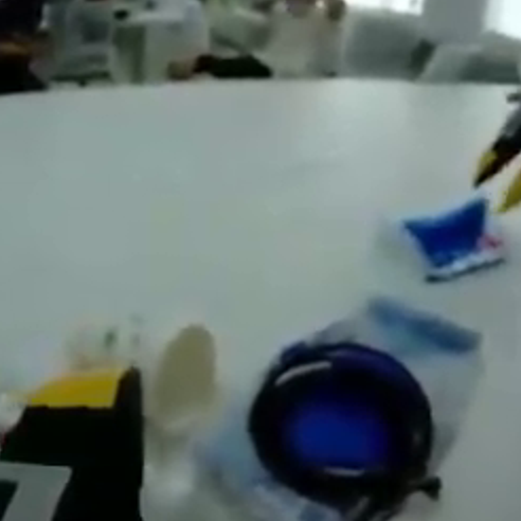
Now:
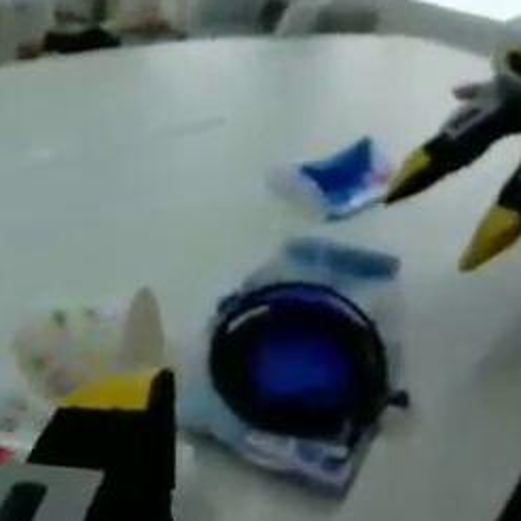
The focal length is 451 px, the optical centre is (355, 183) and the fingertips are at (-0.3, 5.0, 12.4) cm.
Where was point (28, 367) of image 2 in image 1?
[74, 370]
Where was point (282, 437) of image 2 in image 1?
[295, 496]
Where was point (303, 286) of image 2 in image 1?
[366, 350]
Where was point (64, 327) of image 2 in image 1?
[113, 343]
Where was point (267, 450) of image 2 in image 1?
[272, 506]
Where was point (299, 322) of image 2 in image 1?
[354, 387]
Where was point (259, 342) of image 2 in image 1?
[307, 398]
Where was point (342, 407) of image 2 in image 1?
[366, 480]
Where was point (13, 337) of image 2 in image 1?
[65, 341]
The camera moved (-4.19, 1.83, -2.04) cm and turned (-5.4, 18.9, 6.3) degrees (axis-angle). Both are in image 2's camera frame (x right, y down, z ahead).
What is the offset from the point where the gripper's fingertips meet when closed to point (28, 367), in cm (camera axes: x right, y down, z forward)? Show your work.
In image 1: (74, 370)
Lens distortion: too large to triangulate
Depth ≈ 18.8 cm
Right of the camera ≈ -18.4 cm
Down from the camera ≈ 10.3 cm
Offset = (right, down, depth) − fingertips = (-18.4, 10.3, 18.8) − (-0.3, 5.0, 12.4) = (-18.1, 5.3, 6.4) cm
Would the fingertips close on that exact spot? no
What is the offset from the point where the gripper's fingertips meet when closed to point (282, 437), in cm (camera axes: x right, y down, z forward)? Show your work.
In image 1: (295, 496)
Lens distortion: significant, but it mostly cancels in the depth
Without the rotation = (295, 496) rotated by (5.4, -18.9, -6.3) degrees = (175, 474)
Disparity in x = 175 − 282 = -107 px
Pixels from centre = 175 − 355 = -180 px
Depth = (focal length × move right − pixels from centre × move ahead) / disparity = (451 × (-4.19) − (-180) × (-2.04)) / (-107) = (-1889.69 − 367.2) / (-107) = -2256.89 / (-107) = 21.1 cm
Right of the camera ≈ -3.9 cm
Down from the camera ≈ 13.5 cm
Offset = (right, down, depth) − fingertips = (-3.9, 13.5, 21.1) − (-0.3, 5.0, 12.4) = (-3.6, 8.5, 8.7) cm
Would the fingertips close on that exact spot? no
